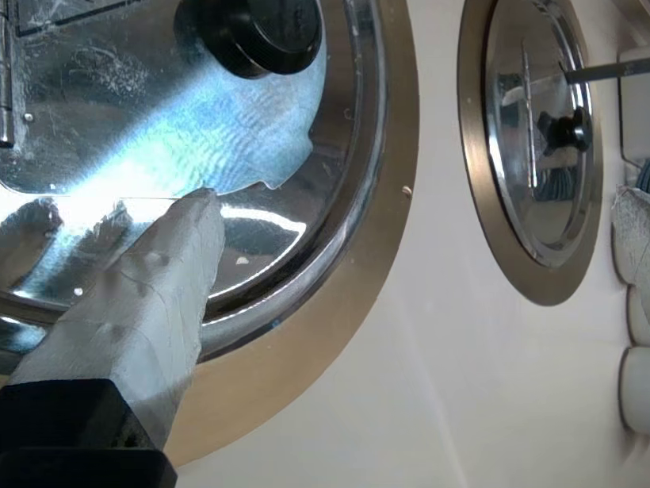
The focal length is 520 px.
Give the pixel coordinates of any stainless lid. (146, 126)
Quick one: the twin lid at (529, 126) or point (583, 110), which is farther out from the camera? point (583, 110)
